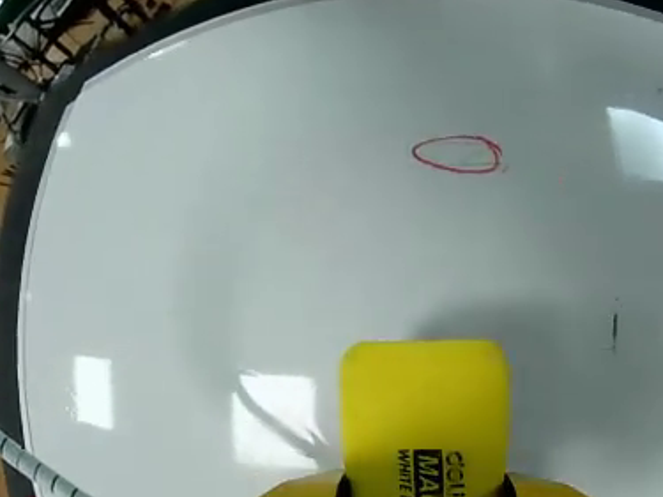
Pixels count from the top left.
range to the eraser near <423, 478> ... 0.082 meters
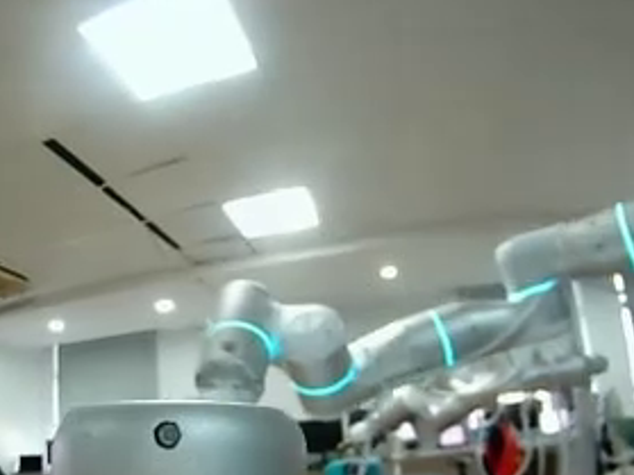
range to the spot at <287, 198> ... 3.381 meters
